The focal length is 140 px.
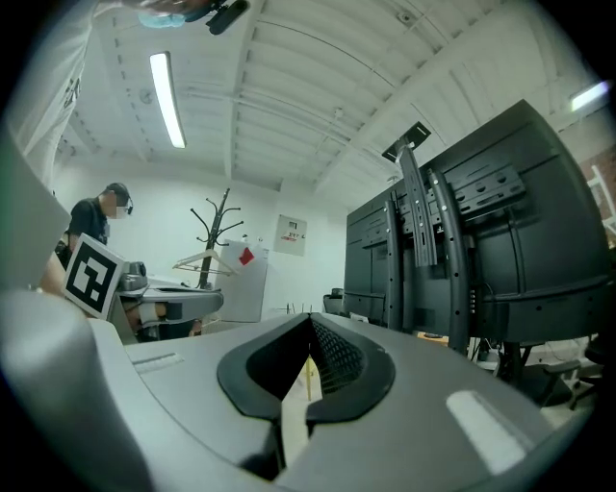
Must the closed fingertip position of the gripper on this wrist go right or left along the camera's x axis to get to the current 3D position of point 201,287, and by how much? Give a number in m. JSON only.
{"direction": "left", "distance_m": 0.677}

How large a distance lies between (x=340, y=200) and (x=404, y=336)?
307.9 centimetres

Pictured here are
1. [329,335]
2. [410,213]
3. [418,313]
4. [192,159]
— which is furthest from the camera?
[192,159]

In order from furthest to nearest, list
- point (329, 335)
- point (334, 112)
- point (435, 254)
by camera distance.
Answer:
point (334, 112) > point (435, 254) > point (329, 335)

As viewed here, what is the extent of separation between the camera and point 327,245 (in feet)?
8.13

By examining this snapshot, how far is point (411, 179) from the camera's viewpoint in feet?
1.53

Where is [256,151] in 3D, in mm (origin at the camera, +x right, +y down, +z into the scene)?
(-802, -1422, 1938)

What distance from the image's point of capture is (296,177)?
249.0 centimetres

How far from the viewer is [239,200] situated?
7.230 feet

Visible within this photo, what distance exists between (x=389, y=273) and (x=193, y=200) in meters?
2.71

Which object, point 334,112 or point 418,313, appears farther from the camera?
point 334,112

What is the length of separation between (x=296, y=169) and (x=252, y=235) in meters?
1.32

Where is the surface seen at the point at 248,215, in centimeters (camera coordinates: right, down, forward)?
(-94.4, -44.8, 216.9)

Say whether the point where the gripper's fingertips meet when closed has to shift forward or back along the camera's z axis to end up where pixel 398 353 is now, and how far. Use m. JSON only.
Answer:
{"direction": "back", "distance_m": 0.054}

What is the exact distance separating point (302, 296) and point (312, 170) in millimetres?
2033

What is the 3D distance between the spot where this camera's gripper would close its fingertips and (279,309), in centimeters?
199.3

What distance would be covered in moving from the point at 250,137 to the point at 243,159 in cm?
48.2

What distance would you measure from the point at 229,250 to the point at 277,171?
165.3 centimetres

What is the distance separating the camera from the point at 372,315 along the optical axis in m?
0.62

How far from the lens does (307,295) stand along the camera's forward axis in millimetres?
2095

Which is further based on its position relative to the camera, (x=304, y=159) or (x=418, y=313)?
(x=304, y=159)

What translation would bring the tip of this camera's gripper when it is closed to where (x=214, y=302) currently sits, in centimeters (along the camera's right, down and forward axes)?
(-11.3, 2.1, 5.2)

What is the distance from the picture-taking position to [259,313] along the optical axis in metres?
1.42

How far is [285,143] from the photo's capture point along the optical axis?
71.22 inches

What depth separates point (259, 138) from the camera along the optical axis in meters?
1.72

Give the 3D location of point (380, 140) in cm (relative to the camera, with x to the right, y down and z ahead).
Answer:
(92.7, -134.4, 154.6)

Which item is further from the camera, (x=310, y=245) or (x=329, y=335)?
(x=310, y=245)
